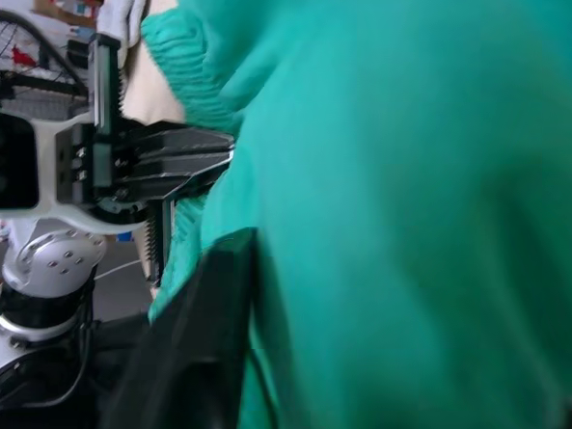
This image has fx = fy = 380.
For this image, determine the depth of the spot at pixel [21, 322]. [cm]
32.4 cm

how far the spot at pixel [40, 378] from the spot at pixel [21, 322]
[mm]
51 mm

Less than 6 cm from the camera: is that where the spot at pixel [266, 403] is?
no

